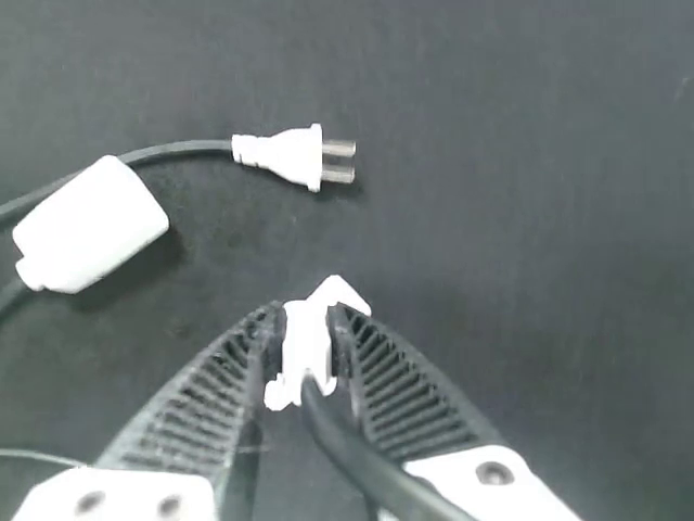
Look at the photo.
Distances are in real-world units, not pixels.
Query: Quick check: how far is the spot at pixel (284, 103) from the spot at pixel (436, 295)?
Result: 110 mm.
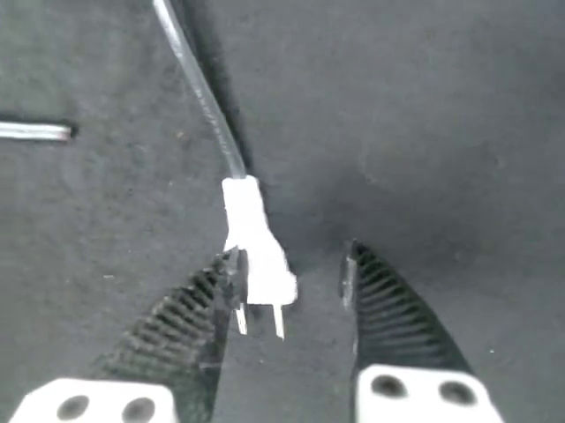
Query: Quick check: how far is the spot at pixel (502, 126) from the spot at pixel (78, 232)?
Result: 124 mm.
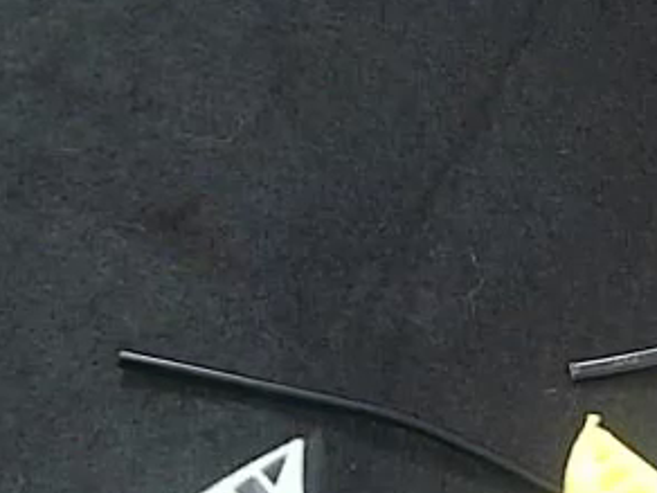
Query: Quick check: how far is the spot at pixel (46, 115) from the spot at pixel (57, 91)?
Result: 8 mm.
